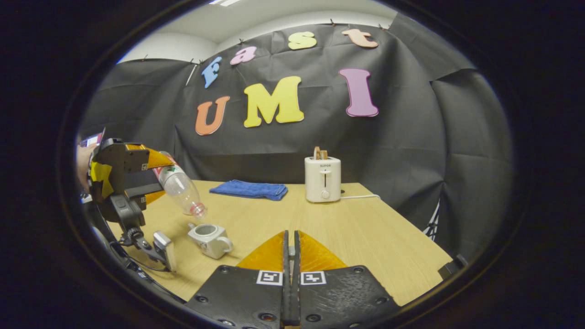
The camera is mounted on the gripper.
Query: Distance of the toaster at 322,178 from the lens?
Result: approx. 18.8 in
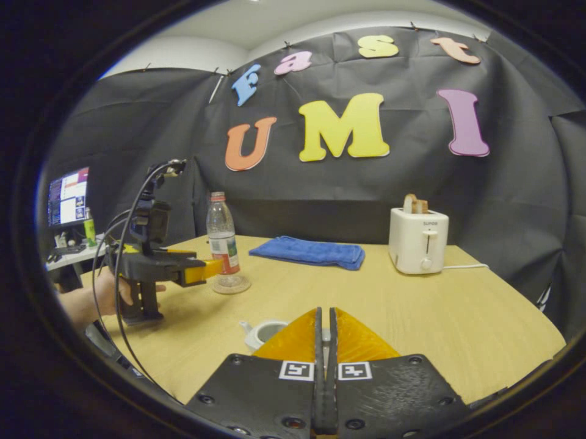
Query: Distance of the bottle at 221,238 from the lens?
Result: approx. 14.6 in
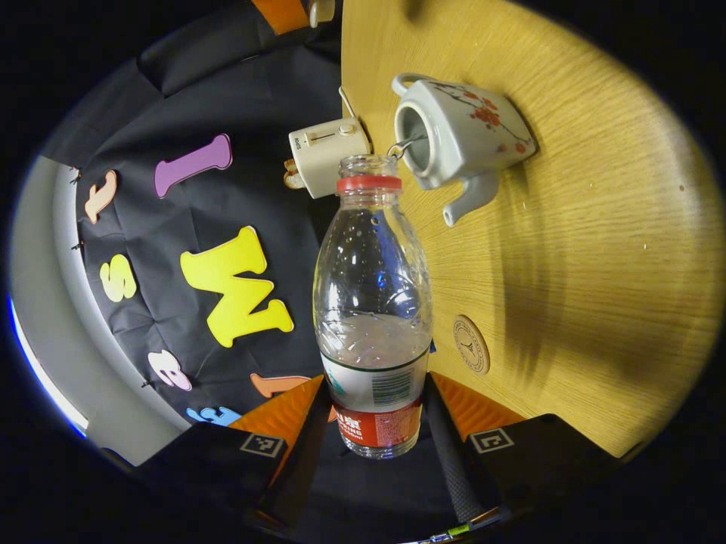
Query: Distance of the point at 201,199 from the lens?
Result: approx. 21.1 in
